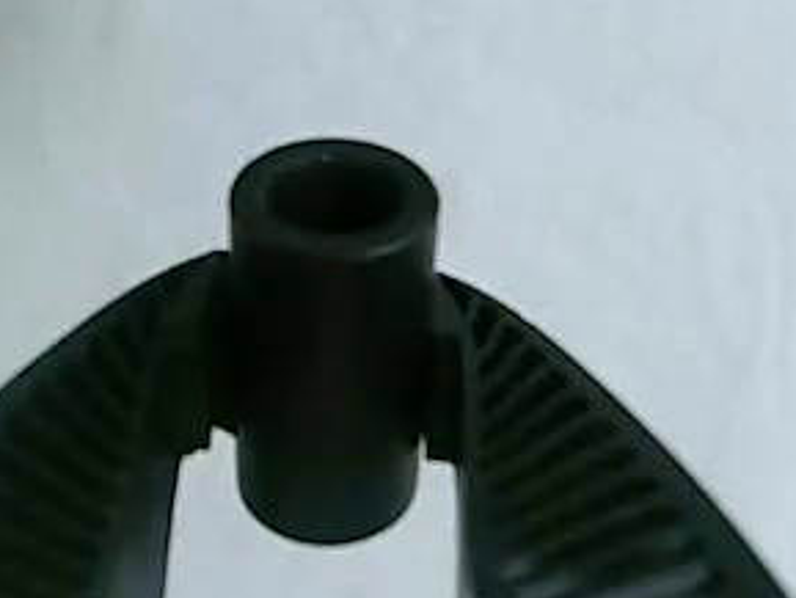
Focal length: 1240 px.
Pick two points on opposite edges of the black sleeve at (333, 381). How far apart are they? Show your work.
Actual size ≈ 4.4 cm
Edges: (321, 142), (342, 543)
Size in pixels = sqrt((342 - 321)^2 + (543 - 142)^2) = 402 px
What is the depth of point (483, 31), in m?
0.26
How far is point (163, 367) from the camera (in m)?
0.12
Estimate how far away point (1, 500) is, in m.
0.10
